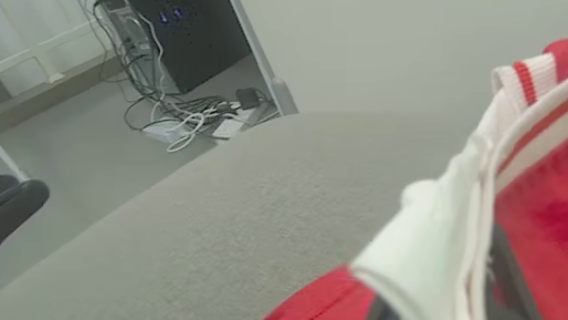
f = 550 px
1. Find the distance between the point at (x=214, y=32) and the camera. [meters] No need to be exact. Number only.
2.19
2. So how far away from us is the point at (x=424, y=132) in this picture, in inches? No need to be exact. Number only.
19
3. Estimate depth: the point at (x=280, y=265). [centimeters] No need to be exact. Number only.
38
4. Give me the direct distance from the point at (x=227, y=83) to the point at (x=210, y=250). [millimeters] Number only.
1773
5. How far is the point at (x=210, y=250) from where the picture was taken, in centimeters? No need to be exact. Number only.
44
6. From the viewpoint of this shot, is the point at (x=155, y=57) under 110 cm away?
No.
